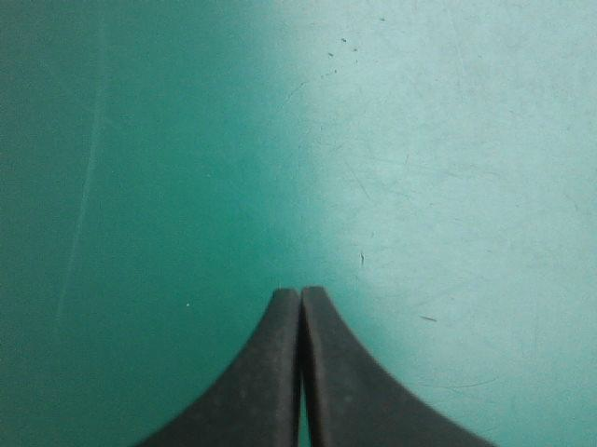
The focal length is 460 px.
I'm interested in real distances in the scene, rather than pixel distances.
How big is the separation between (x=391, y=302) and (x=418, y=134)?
105 mm

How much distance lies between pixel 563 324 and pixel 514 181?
0.282 ft

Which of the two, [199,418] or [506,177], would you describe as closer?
[199,418]

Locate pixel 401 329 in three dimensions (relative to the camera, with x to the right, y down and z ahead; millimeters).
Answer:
(62, 75, 268)

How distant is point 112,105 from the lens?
30.9 cm

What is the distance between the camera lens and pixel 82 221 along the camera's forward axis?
296 millimetres

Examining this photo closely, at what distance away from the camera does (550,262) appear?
0.883 ft

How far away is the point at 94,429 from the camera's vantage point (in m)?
0.273

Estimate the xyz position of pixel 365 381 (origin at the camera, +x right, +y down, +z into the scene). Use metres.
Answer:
(0.011, 0.029, 0.075)

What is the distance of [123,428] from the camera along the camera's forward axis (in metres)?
0.272

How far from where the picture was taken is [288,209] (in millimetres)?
287

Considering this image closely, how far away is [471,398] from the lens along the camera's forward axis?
0.259 metres

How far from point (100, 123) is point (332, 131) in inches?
6.05

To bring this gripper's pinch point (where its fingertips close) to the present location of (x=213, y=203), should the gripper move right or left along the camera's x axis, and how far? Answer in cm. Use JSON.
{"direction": "left", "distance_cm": 5.3}

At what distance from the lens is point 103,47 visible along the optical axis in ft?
1.040

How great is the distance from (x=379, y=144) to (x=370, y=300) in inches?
3.80

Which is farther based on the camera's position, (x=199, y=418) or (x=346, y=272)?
(x=346, y=272)

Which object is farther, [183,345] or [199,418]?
[183,345]

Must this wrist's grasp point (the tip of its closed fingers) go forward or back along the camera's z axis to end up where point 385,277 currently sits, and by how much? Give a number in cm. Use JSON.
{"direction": "forward", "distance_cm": 15.5}

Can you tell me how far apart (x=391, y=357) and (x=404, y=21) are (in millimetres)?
214

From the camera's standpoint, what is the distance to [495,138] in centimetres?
28.6

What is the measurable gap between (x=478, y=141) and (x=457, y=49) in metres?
0.063

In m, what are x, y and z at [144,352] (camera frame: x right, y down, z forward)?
(-0.090, 0.091, 0.279)

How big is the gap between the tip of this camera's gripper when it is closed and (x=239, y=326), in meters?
0.166

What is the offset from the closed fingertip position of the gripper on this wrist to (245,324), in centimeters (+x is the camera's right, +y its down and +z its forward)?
(-3.1, 4.3, 15.6)
